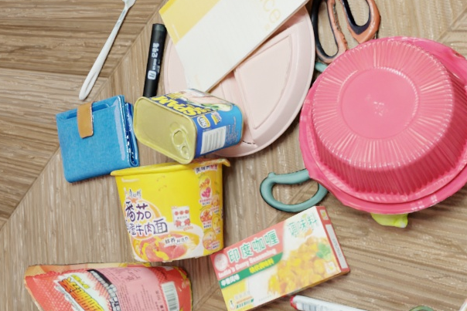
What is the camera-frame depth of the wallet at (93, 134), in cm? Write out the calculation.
Edges: (59, 146), (133, 128)
Real span across the view ≈ 10.7 cm
Span in pixels = √((133 − 59)² + (146 − 128)²) = 76 px
Focal length ≈ 710 px
Depth = focal length × real span / span in pixels = 710 × 10.7 / 76 = 100.0 cm
